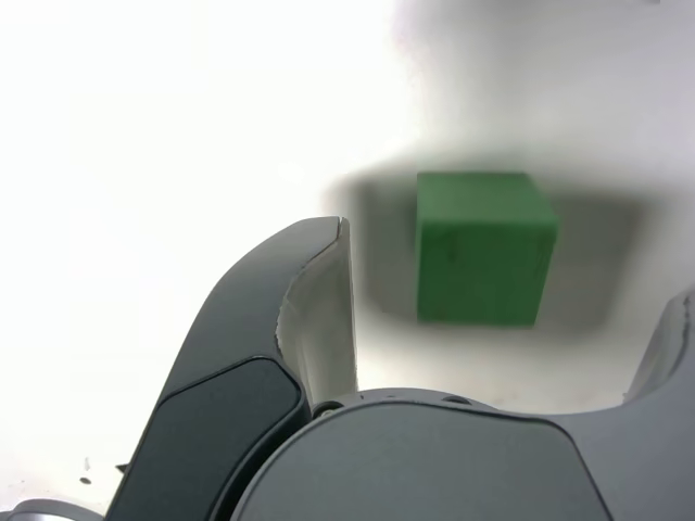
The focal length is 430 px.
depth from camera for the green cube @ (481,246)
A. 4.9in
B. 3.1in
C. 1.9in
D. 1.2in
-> A
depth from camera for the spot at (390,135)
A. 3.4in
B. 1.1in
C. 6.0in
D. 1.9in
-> C
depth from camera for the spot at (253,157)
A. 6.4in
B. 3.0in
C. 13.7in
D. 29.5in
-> A
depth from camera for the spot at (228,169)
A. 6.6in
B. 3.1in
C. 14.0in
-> A
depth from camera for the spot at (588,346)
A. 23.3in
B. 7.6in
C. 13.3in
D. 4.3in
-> B
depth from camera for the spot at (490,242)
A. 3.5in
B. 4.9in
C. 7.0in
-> B
